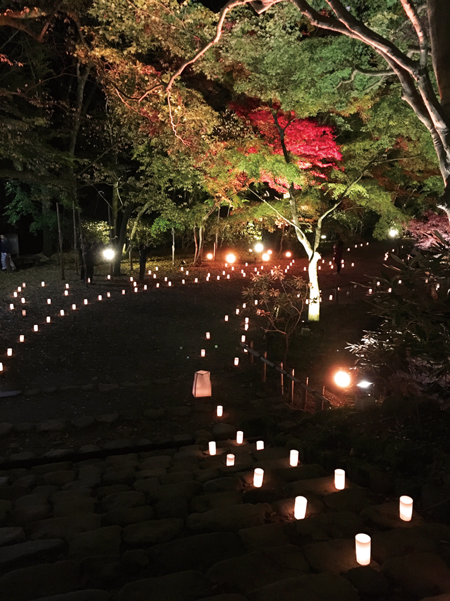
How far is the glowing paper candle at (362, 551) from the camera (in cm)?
259.0
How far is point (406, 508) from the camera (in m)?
3.137
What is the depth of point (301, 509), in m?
3.254
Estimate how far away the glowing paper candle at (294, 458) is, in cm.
443.8
